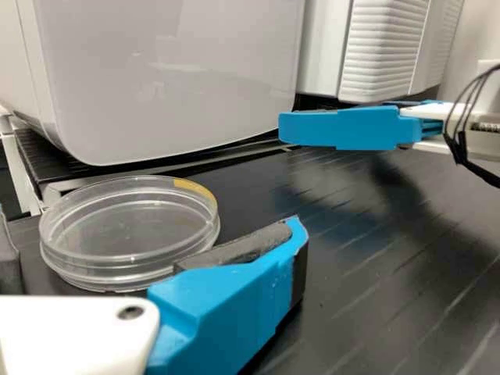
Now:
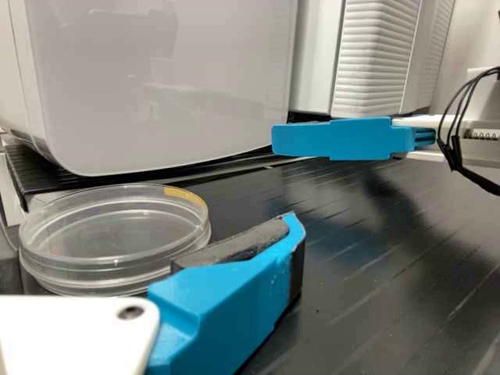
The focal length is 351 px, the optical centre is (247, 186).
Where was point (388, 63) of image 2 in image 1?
[398, 44]
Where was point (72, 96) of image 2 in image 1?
[81, 85]
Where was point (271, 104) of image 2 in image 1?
[278, 87]
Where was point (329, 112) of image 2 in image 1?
[336, 95]
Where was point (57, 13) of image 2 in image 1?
[64, 2]
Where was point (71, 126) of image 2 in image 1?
[81, 115]
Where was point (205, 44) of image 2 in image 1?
[213, 27]
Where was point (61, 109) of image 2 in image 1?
[70, 98]
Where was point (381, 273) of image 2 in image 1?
[383, 266]
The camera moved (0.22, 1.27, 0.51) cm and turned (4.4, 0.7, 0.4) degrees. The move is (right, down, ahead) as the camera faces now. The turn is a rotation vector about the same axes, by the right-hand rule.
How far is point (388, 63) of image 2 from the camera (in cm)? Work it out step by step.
In image 1: (398, 44)
Lens distortion: small
With the camera's turn undone = (398, 44) rotated by (-4.4, -0.7, -0.4) degrees = (388, 74)
Disparity in y = 74 − 63 = 11 px
Pixels from centre = 74 − 186 = -112 px
Depth = (focal length × move down − pixels from centre × move ahead) / disparity = (351 × 1.27 − (-112) × 0.51) / 11 = (445.77 − (-57.12)) / 11 = 502.89 / 11 = 45.7 cm
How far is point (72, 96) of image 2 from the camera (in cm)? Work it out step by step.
In image 1: (81, 85)
Lens distortion: small
With the camera's turn undone = (81, 85) rotated by (-4.4, -0.7, -0.4) degrees = (78, 114)
Disparity in y = 114 − 96 = 18 px
Pixels from centre = 114 − 186 = -72 px
Depth = (focal length × move down − pixels from centre × move ahead) / disparity = (351 × 1.27 − (-72) × 0.51) / 18 = (445.77 − (-36.72)) / 18 = 482.49 / 18 = 26.8 cm
